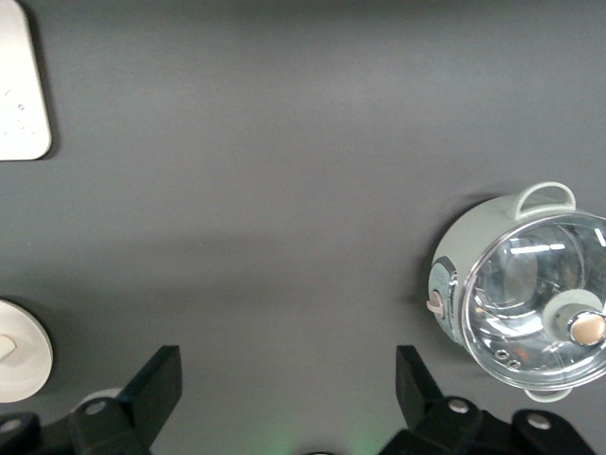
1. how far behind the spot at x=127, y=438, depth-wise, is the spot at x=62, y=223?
490 millimetres
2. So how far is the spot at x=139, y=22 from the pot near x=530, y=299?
692 millimetres
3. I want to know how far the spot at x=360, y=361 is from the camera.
634 millimetres
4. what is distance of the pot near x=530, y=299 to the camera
547 millimetres
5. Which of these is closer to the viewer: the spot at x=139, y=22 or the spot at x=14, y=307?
the spot at x=139, y=22
